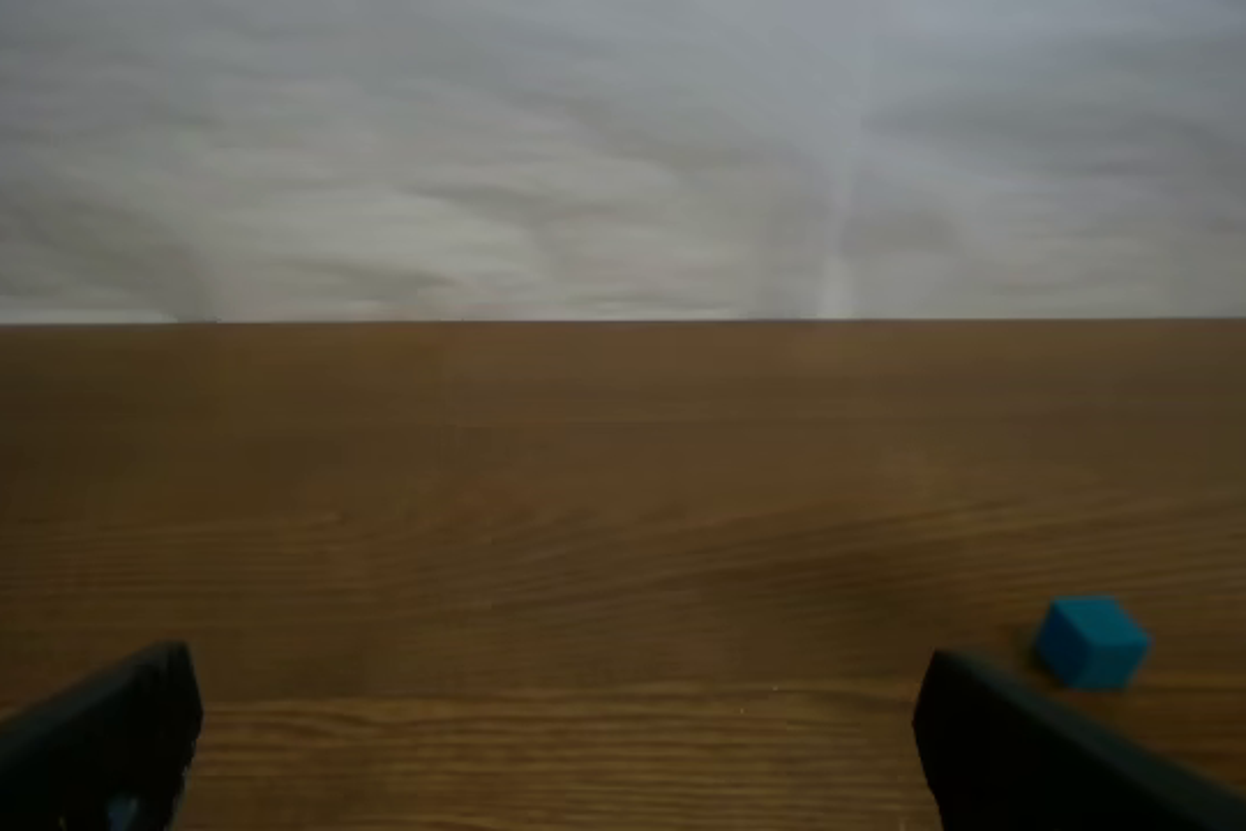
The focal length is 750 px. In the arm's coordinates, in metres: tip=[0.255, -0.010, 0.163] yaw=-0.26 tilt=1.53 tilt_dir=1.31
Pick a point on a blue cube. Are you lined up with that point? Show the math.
Blue cube: pixel (1090, 638)
Where the gripper would land, going straight down: below the image
Error right in the image ≈ 0.214 m
Error up in the image ≈ 0.169 m
Image right, in the arm's axes = (cos(yaw), sin(yaw)) = (cos(-0.26), sin(-0.26)) = (0.966, -0.257)
Image up, in the arm's axes = (-sin(yaw), cos(yaw)) = (0.257, 0.966)
Move = error right × image right + error up × image up = 0.214 × (0.966, -0.257) + 0.169 × (0.257, 0.966) = (0.250, 0.108) m
Goal = tip + move = (0.255, -0.010) + (0.250, 0.108) = (0.505, 0.098) m
Distance to move = √(0.250² + 0.108²) = 0.272 m
Lined up (within 0.02 m)? 0.272 ≥ 0.02, so no
